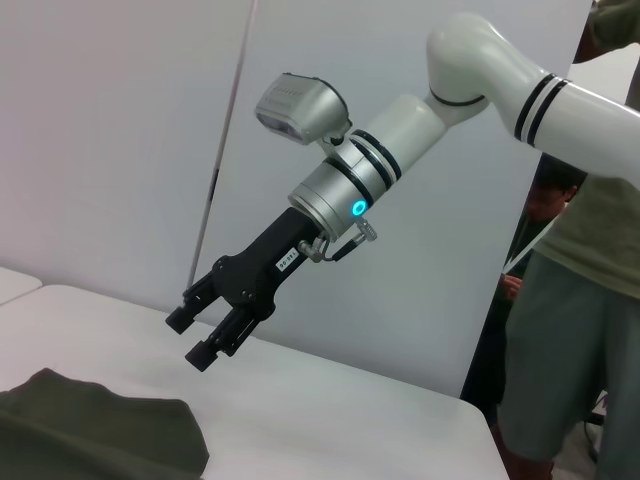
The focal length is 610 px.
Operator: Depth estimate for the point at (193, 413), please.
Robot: The point at (193, 413) appears at a camera distance of 58.1 cm.
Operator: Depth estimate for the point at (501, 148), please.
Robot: The point at (501, 148) appears at a camera distance of 75.6 cm.
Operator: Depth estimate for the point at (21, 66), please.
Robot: The point at (21, 66) appears at a camera distance of 77.7 cm.
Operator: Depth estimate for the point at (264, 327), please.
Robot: The point at (264, 327) appears at a camera distance of 81.8 cm.
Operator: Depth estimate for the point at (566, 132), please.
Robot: The point at (566, 132) appears at a camera distance of 46.4 cm.
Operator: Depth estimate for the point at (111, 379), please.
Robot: The point at (111, 379) appears at a camera distance of 60.6 cm.
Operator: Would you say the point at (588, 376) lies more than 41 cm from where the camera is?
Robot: Yes
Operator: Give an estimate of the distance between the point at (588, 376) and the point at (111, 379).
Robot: The point at (111, 379) lies at a distance from the point at (588, 376) of about 76.8 cm.
